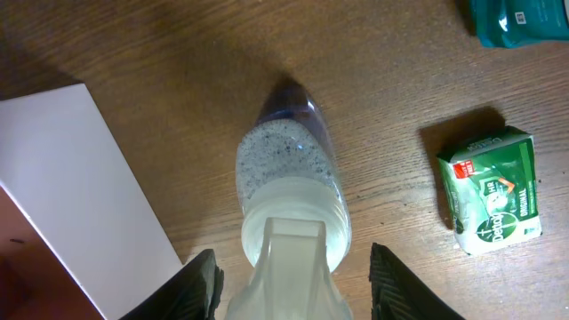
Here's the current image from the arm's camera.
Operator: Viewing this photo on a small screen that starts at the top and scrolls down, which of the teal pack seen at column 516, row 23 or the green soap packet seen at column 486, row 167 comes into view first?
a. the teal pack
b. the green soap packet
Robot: a.
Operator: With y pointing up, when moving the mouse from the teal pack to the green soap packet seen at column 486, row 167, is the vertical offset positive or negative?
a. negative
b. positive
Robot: a.
